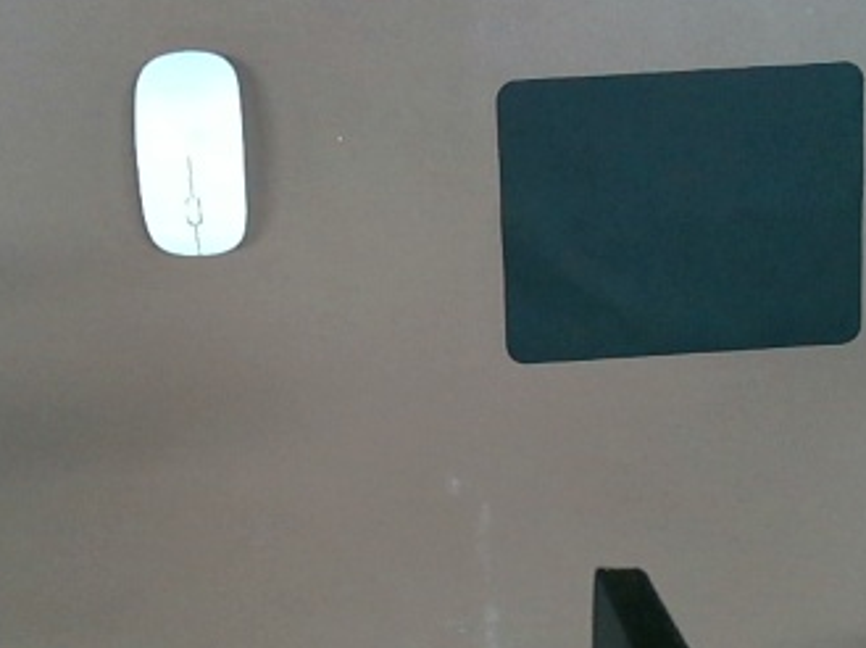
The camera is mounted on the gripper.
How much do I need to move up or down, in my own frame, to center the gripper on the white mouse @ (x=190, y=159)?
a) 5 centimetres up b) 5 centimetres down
a) 5 centimetres up
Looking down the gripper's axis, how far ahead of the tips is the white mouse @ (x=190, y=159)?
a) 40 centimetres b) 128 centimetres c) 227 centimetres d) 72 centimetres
a) 40 centimetres
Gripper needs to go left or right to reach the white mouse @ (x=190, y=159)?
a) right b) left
b) left
